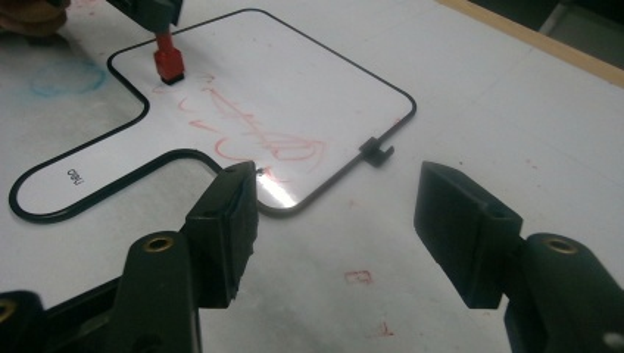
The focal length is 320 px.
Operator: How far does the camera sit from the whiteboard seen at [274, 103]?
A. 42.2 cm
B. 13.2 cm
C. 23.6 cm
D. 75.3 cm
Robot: C.
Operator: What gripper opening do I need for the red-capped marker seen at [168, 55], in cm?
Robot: 1.8 cm
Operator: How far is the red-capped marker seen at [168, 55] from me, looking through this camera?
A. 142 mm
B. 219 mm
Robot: B.
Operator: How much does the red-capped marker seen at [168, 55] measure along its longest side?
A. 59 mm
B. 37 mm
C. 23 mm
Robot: B.
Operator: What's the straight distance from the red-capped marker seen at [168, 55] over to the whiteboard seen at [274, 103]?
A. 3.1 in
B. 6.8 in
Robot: A.
